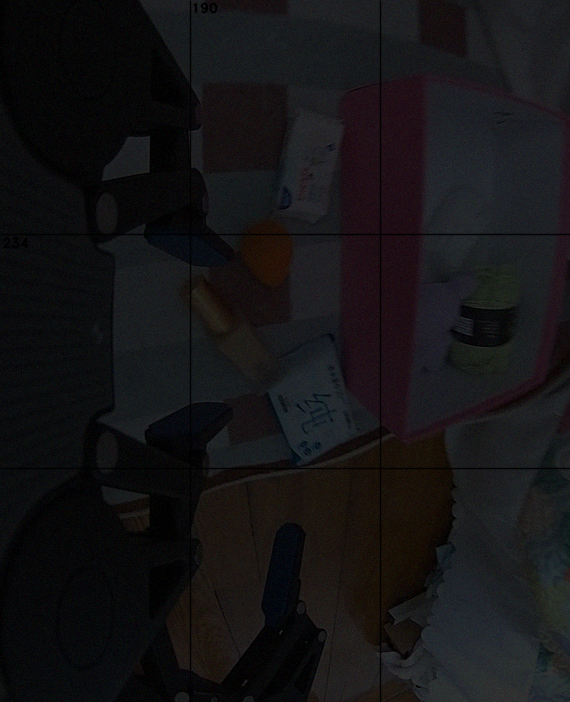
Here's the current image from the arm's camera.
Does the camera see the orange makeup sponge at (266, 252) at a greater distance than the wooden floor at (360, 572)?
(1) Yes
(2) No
2
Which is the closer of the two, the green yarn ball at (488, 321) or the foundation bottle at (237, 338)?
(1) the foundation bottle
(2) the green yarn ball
1
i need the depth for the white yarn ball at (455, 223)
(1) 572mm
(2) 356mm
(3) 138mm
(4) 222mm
2
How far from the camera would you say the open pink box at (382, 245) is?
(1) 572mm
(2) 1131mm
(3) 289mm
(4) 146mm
3
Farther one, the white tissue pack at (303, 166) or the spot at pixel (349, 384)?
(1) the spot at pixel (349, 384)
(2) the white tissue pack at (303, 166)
1
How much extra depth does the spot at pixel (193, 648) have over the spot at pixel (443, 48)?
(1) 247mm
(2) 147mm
1
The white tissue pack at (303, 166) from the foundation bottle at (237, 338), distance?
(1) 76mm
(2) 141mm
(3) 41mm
2
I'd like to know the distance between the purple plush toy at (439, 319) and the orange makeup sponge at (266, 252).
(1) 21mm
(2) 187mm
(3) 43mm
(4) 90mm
2
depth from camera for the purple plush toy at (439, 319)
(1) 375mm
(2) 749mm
1
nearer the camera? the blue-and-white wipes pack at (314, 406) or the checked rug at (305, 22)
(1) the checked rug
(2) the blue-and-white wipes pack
1
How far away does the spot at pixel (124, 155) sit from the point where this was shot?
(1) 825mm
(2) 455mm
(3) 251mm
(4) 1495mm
3
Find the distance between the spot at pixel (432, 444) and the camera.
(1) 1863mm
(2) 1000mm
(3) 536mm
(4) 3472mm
3
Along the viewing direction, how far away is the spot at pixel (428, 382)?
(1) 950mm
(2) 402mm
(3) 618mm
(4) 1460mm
2
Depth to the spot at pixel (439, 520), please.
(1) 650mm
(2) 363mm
1
